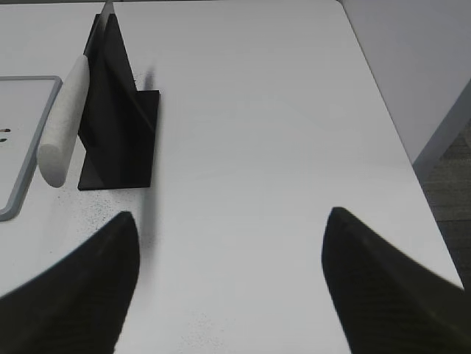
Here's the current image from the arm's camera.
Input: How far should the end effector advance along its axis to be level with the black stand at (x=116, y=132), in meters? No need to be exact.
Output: Still 0.27 m.
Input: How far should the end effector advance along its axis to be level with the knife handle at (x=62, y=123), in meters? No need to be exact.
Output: Still 0.16 m.
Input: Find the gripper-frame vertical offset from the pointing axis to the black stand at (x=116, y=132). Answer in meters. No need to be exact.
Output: It's 0.06 m down.
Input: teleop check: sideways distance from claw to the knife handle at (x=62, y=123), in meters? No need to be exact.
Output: Around 0.12 m to the left.
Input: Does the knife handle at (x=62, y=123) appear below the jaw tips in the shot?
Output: No.
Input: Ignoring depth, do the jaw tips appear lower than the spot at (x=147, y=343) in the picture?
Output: No.
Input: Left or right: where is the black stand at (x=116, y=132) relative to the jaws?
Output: The black stand at (x=116, y=132)? left.
